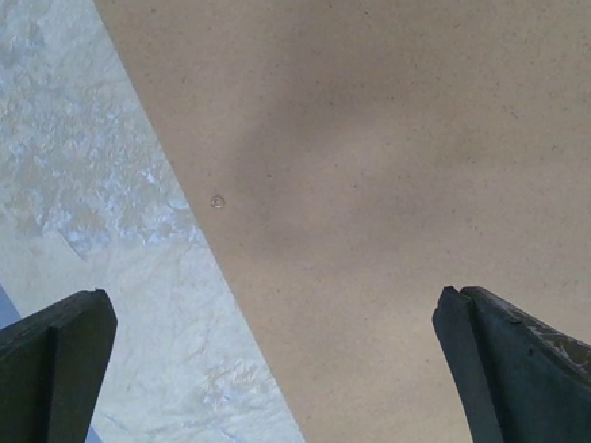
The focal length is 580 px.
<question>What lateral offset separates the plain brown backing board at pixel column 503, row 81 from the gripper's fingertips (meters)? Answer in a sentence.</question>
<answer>Lining my fingers up with the plain brown backing board at pixel column 503, row 81 takes a sideways move of 0.066 m right.</answer>
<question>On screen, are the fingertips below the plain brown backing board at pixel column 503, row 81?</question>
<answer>Yes.</answer>
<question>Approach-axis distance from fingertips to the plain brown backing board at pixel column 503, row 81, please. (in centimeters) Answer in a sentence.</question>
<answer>The forward distance from the fingertips along the gripper's pointing direction to the plain brown backing board at pixel column 503, row 81 is 6.5 cm.</answer>
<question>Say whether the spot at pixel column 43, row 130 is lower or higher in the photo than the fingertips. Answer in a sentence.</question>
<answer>The spot at pixel column 43, row 130 is higher in the photo.</answer>
